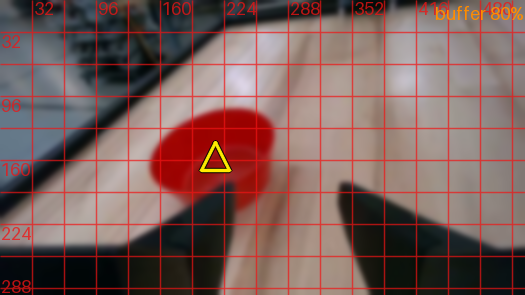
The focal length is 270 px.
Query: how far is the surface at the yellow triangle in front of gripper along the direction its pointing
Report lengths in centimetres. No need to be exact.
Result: 19
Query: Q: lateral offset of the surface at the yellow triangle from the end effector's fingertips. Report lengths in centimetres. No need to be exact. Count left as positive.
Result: +7
